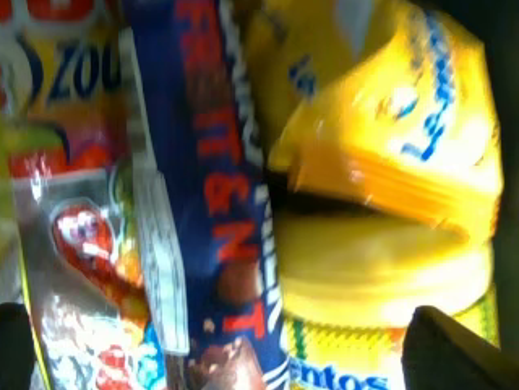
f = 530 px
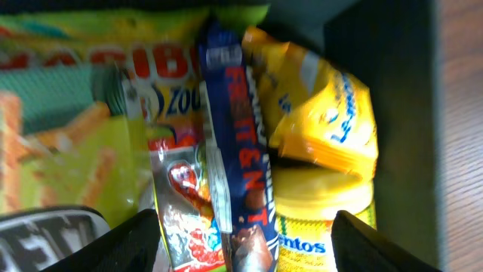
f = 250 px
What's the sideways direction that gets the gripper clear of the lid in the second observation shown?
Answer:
left
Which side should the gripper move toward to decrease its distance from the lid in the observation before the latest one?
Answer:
right
